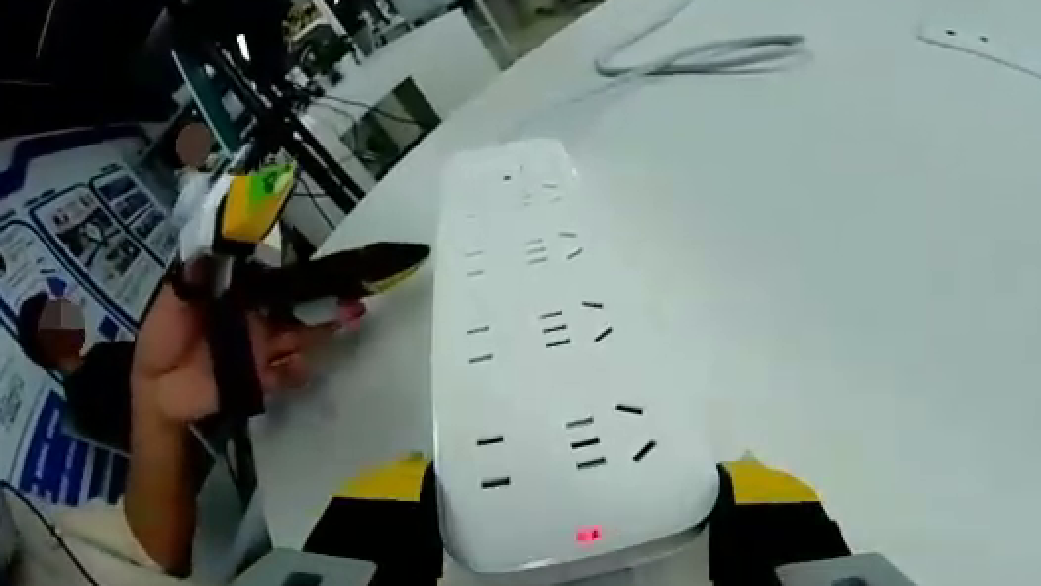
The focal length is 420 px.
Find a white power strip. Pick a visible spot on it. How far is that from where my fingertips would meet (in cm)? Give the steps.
Where the fingertips would meet: pixel (611, 448), depth: about 12.8 cm
White power strip: pixel (539, 361), depth: about 11.7 cm
Forward = object depth - fingertip depth = 11.7 - 12.8 = -1.1 cm
Right of the fingertips: about -2.2 cm
Down from the fingertips: about -3.2 cm
Total distance = sqrt(forward^2 + right^2 + down^2) = sqrt((-1.1)^2 + (-2.2)^2 + (-3.2)^2) = 4.0 cm
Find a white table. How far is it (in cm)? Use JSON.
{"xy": [895, 311], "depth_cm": 12.3}
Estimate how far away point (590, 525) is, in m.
0.08
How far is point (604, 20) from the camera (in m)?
0.46
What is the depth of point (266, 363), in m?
0.22
